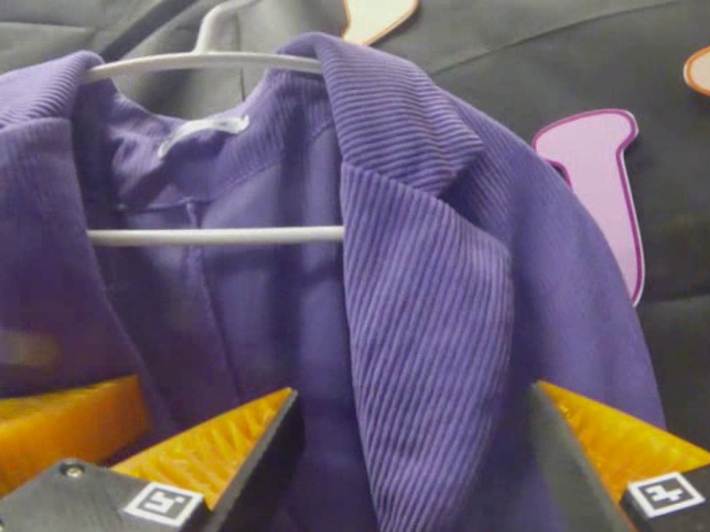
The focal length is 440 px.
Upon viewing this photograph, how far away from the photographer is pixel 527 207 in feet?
0.528

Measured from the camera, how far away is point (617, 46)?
36.2 centimetres

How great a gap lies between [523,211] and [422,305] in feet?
0.205

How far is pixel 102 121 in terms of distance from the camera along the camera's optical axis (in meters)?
0.186

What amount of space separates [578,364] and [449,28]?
1.808ft

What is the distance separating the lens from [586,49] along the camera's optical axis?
388mm

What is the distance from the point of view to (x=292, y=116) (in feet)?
0.609

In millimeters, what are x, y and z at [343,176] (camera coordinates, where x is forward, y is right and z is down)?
(154, -5, -37)

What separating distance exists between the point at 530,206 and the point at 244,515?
15.7 cm

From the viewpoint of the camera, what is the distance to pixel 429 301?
0.140 metres

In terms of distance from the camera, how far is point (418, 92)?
161mm

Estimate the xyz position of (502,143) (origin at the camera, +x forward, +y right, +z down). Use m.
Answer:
(0.168, 0.062, -0.059)

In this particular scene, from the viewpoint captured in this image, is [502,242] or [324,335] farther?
[324,335]

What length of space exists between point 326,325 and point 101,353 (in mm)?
94

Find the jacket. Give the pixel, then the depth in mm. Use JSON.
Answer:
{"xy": [421, 312], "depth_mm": 140}

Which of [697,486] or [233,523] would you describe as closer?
[697,486]

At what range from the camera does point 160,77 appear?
2.012ft

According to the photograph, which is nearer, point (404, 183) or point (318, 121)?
point (404, 183)
